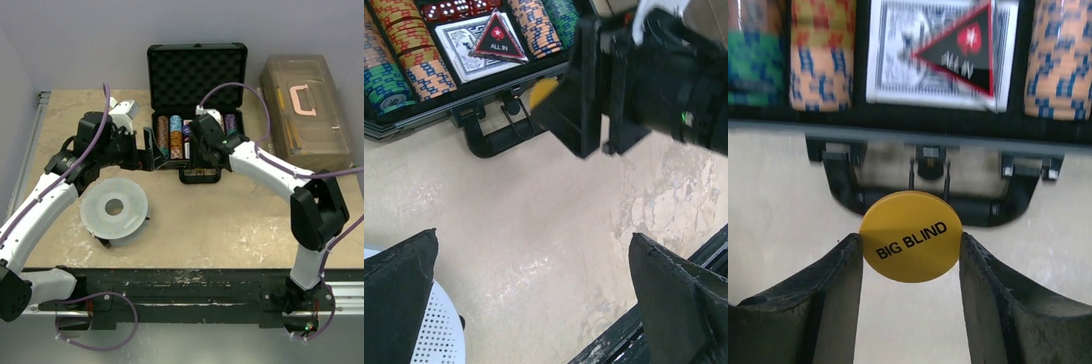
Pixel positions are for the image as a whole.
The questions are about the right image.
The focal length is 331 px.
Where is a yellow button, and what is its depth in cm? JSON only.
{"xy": [911, 232], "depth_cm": 13.9}
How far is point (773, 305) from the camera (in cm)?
6.8
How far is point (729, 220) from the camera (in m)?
0.266
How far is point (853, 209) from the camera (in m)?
0.236
